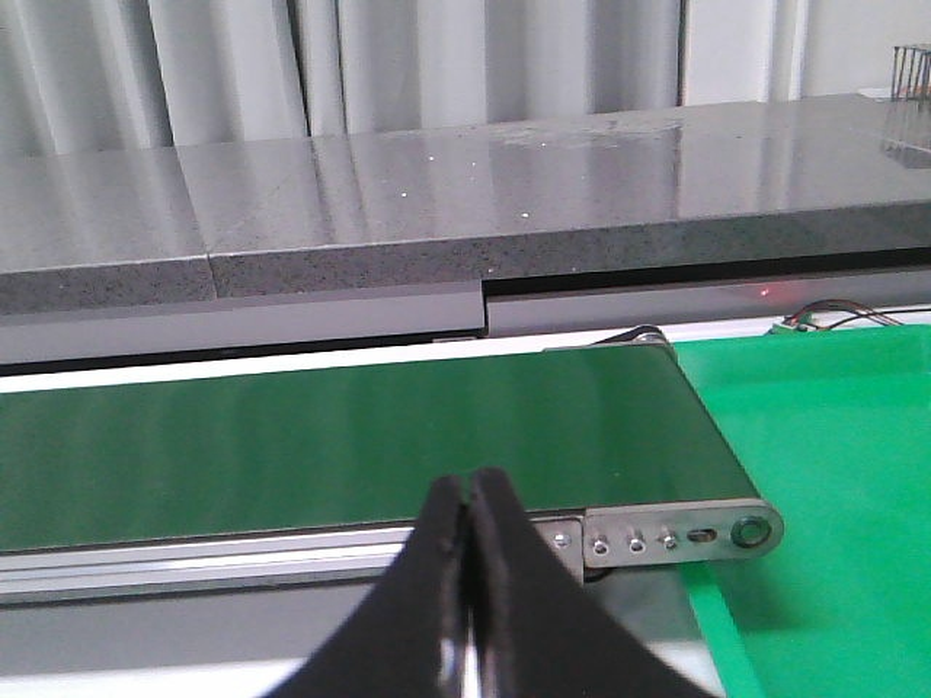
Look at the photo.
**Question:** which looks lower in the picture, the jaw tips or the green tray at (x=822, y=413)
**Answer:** the jaw tips

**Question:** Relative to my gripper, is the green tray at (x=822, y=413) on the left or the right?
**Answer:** right

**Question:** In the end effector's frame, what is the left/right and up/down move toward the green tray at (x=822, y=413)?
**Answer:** right: 22.9 cm, down: 14.3 cm

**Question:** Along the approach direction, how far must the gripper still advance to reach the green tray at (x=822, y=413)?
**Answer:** 32.4 cm

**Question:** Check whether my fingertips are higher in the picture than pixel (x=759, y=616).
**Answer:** yes

